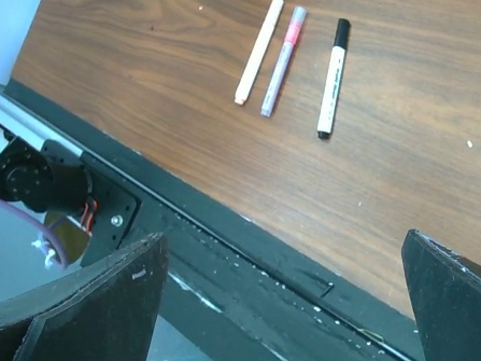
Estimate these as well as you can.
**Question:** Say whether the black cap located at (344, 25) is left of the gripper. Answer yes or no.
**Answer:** No

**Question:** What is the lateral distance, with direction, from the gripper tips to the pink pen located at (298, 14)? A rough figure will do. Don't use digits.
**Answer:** Right thirteen millimetres

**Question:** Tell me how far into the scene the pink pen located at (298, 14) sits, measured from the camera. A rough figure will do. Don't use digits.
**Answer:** Four hundred forty-seven millimetres

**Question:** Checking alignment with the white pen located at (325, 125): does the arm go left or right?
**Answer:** Right

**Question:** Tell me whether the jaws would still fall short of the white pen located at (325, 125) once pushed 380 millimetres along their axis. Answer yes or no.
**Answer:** No

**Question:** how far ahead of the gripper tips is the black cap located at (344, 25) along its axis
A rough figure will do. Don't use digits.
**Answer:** Three hundred nineteen millimetres

